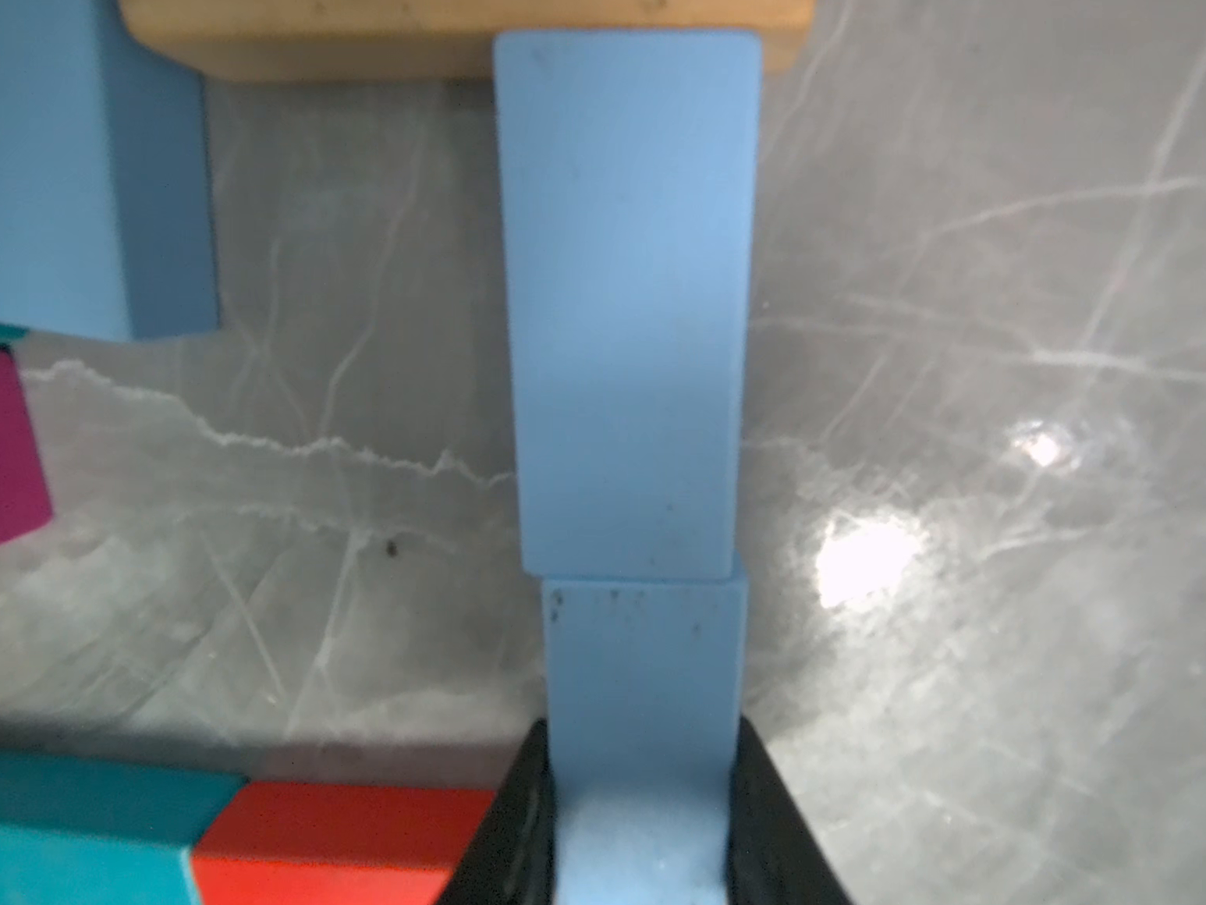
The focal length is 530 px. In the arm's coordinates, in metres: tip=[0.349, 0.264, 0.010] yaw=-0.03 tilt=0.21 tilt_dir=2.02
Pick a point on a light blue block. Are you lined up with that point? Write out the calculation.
Light blue block: at (644, 682)
Going straight down, the gripper lands at: (640, 758)
Error right in the picture: about 0.000 m
Error up in the picture: about 0.024 m
Picture right, in the arm's axes = (cos(yaw), sin(yaw)) = (cos(-0.03), sin(-0.03)) = (1.000, -0.030)
Picture up, in the arm's axes = (-sin(yaw), cos(yaw)) = (0.030, 1.000)
Move = error right * picture right + error up * picture up = 0.000 * (1.000, -0.030) + 0.024 * (0.030, 1.000) = (0.001, 0.024) m
New position = tip + move = (0.349, 0.264) + (0.001, 0.024) = (0.350, 0.288) m
Length of the move = sqrt(0.001^2 + 0.024^2) = 0.024 m
Lined up (within 0.02 m)? 0.024 >= 0.02, so no
